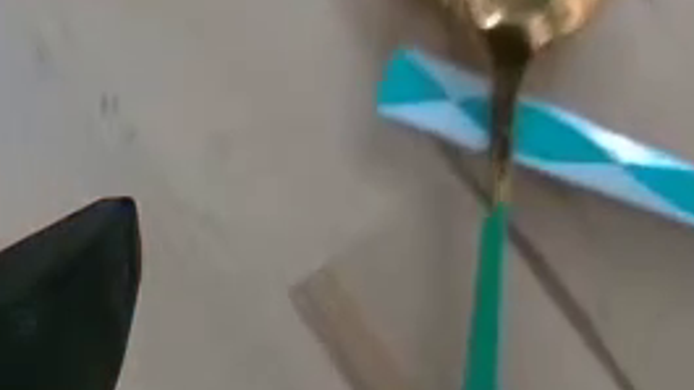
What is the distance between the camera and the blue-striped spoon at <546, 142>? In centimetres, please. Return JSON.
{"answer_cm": 16.6}
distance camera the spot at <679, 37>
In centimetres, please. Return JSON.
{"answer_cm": 17.6}
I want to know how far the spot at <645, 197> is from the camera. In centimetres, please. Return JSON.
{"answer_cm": 16.3}
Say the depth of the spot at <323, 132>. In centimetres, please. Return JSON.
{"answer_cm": 18.4}
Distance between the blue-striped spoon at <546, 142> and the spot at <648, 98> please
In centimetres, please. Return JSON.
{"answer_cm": 2.8}
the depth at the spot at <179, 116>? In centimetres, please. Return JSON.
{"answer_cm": 18.8}
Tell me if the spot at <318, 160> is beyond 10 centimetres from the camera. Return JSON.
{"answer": true}
